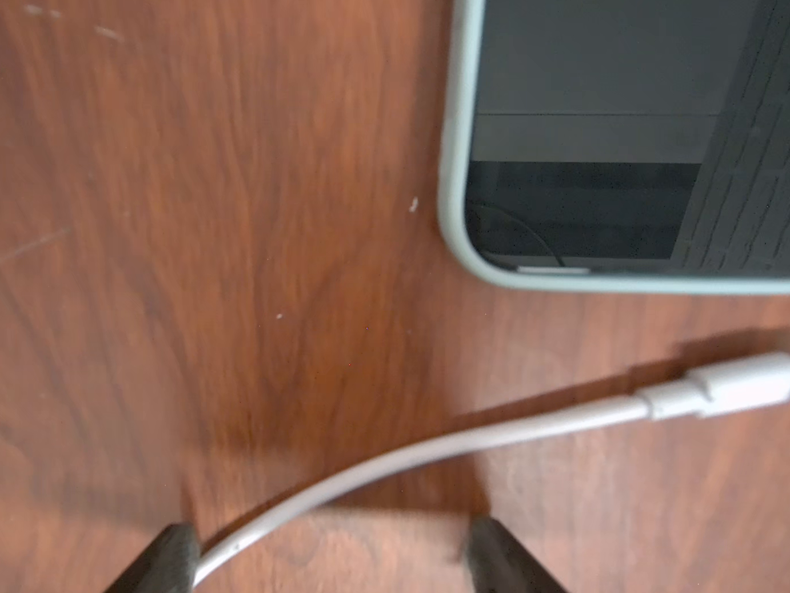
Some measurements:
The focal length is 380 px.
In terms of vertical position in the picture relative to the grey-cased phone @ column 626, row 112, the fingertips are further down.
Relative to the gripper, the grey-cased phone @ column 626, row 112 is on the right.
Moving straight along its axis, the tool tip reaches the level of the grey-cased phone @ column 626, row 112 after 6 mm.
